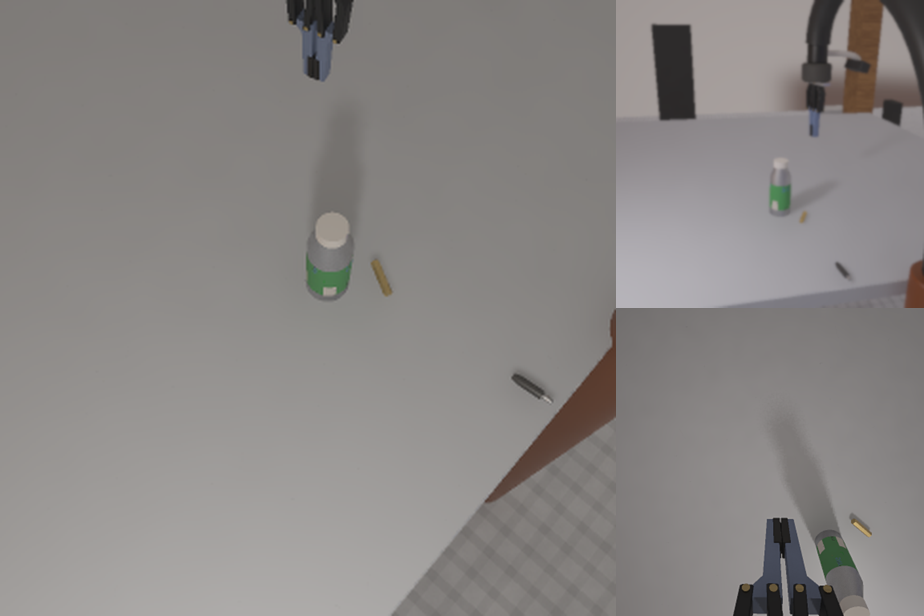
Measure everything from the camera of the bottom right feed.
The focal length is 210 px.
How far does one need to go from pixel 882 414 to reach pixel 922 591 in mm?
351

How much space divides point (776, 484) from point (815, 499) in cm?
6.5

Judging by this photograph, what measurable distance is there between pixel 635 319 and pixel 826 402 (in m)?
0.24

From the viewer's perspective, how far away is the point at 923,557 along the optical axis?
1.207 feet

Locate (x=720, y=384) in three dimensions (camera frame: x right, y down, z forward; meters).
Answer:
(-0.061, -0.095, 0.258)

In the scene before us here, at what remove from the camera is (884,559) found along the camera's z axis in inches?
14.50

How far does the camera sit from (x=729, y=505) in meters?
0.32

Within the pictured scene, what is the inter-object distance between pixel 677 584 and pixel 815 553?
0.854ft

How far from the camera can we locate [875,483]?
313 millimetres

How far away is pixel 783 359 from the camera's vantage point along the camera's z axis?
0.815 feet

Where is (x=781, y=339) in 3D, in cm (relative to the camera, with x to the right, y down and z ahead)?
(1.3, -14.0, 24.1)

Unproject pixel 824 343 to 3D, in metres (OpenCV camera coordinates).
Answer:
(0.062, -0.136, 0.244)

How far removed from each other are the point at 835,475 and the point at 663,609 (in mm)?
420

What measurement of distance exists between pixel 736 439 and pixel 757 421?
3.7 cm

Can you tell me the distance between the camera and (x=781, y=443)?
11.30 inches

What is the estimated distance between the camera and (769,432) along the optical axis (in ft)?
0.92

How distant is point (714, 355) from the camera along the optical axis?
0.806 feet

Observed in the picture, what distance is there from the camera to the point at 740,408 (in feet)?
0.88
